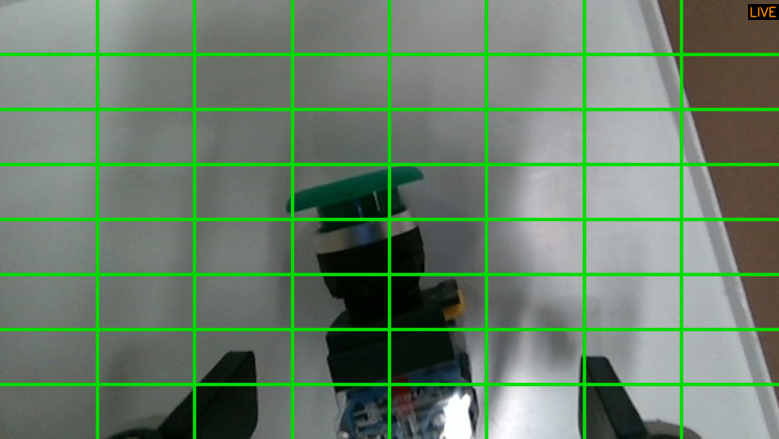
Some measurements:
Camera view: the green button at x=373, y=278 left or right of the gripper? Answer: Left, that's it.
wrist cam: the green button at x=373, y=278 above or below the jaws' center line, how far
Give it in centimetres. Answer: Approximately 3.2 centimeters up.
